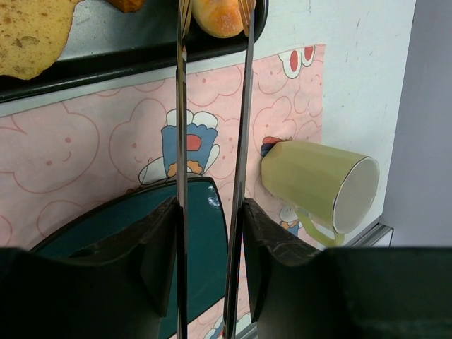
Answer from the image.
If the image were rotated by two quarter turns, would the cup sit on the right or left?
1) left
2) right
Answer: 1) left
If I push the cup from its right side, will it move toward the centre or away from the centre of the photo?
1) toward the centre
2) away from the centre
Answer: 1) toward the centre
